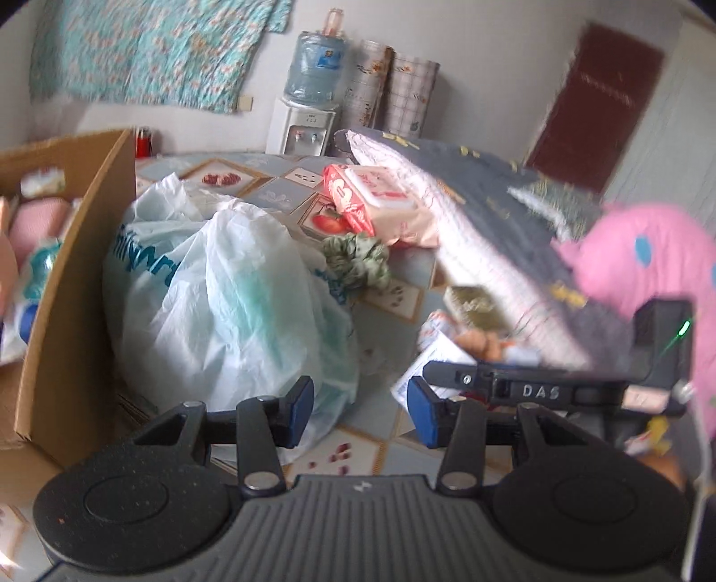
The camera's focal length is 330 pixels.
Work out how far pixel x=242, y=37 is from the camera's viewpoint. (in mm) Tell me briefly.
About 1186 mm.
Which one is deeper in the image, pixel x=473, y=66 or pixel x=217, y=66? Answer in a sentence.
Pixel x=473, y=66, it's more distant.
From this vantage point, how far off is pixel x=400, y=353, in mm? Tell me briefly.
Roughly 328 mm from the viewpoint.
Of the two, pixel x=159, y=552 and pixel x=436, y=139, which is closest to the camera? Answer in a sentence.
The nearer one is pixel x=159, y=552.
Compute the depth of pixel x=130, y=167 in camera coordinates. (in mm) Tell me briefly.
About 291 mm.
